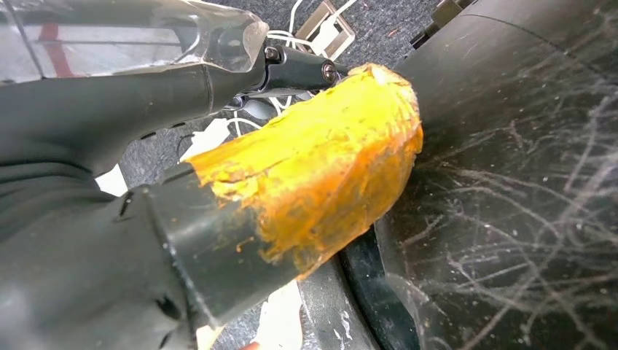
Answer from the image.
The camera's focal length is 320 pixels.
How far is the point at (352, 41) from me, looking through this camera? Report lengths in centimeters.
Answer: 60.0 centimeters
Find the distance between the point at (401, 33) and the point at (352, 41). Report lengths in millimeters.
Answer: 96 millimeters
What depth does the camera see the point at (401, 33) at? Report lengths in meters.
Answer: 0.548 meters
